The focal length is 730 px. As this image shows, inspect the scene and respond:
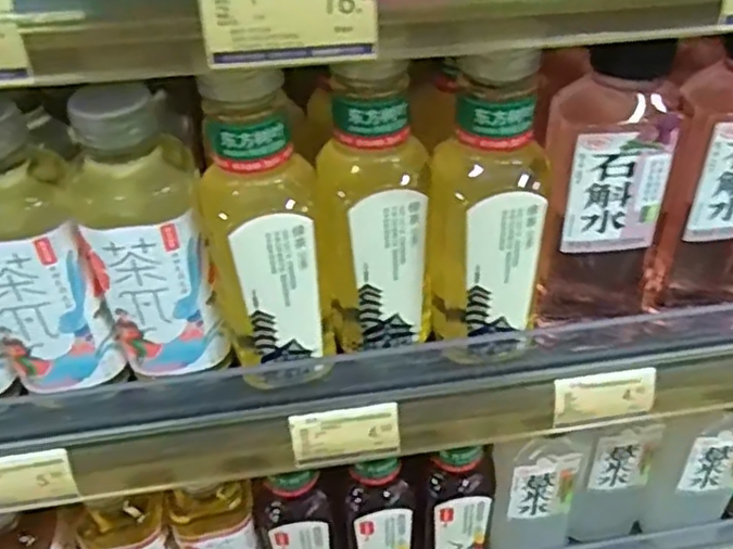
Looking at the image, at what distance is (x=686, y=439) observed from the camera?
559 mm

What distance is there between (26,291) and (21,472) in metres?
0.121

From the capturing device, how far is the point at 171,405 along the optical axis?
0.436 m

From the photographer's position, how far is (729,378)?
1.543ft

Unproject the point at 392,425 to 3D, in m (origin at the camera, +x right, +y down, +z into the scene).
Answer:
(0.016, 0.094, 0.453)

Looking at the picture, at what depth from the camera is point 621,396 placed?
18.24 inches

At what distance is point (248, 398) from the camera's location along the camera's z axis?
0.445 metres

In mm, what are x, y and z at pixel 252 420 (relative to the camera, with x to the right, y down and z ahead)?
(-70, 89, 449)

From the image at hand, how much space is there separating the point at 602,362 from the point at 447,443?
4.38 inches

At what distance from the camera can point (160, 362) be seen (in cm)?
43.9

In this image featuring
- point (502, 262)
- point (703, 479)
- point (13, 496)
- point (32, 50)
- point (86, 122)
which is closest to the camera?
point (32, 50)

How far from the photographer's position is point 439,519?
57.6 centimetres

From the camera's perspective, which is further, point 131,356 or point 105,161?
point 131,356

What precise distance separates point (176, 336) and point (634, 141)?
273 millimetres

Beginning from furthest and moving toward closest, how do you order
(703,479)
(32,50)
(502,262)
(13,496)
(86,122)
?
(703,479), (13,496), (502,262), (86,122), (32,50)

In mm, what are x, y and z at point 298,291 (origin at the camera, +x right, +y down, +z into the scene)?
(-38, 9, 408)

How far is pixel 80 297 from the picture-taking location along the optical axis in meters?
0.404

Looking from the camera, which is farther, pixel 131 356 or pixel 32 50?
pixel 131 356

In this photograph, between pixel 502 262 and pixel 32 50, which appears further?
pixel 502 262

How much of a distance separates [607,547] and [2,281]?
0.524 metres

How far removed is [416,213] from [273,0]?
152 millimetres

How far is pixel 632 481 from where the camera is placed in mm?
587

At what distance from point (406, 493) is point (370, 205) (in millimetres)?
275
